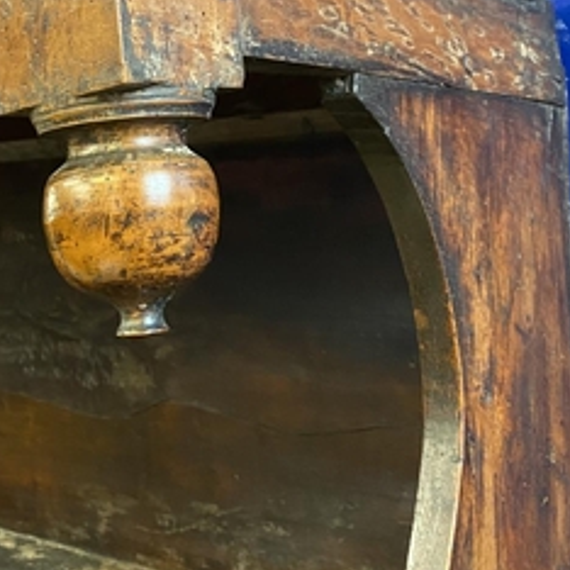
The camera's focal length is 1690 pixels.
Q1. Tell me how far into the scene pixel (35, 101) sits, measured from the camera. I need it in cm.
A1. Estimated at 73 cm.

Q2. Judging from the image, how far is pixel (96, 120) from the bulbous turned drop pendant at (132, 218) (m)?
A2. Just about 0.05 m.

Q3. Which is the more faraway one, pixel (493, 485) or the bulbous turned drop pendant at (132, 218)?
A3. Pixel (493, 485) is more distant.

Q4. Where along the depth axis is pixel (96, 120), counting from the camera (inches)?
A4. Somewhere near 28 in.

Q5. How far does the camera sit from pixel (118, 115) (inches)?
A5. It's 28 in away.

